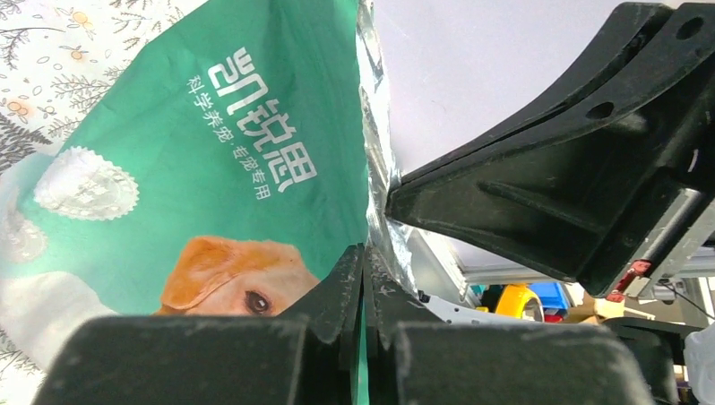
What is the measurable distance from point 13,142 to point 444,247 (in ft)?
2.263

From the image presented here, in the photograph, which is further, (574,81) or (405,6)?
(405,6)

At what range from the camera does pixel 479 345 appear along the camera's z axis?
0.032 m

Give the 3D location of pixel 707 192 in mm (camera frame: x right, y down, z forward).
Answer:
(116, -3, 123)

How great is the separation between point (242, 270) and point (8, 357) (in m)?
0.285

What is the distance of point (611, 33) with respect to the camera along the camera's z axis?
0.468ft

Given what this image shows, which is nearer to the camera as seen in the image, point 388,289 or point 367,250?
point 388,289

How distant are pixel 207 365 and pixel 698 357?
43.3 cm

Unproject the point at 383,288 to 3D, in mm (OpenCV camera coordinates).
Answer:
(7, 22, 98)

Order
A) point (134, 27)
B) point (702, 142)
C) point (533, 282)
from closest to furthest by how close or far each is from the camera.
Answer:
point (702, 142)
point (134, 27)
point (533, 282)

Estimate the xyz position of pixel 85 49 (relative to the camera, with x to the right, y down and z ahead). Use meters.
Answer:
(-0.278, -0.156, 0.397)

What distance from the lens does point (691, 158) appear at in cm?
12.6

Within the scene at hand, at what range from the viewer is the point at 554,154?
0.138 metres

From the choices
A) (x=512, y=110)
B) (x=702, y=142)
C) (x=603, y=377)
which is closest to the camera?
(x=603, y=377)

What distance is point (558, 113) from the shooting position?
0.461 ft

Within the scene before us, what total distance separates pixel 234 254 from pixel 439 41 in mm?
493

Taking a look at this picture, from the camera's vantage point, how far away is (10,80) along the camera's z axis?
35.0 centimetres

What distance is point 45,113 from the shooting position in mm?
363

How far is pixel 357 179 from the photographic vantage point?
14.4 cm

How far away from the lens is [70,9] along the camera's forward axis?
39.4 centimetres

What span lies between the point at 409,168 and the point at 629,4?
60.7cm

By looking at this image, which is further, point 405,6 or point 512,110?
point 512,110

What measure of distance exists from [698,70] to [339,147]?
0.119 metres
